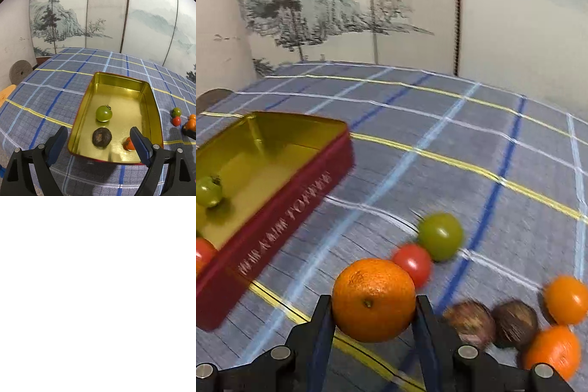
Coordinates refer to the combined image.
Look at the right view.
the gold-lined red tin near (289,219) range from camera - 20.8 centimeters
pixel (475,162)/the red tomato near (413,264) closer to camera - The red tomato near (413,264)
more distant: pixel (448,191) or the green tomato near (440,236) - Pixel (448,191)
pixel (413,134) observed depth - 33.8 centimeters
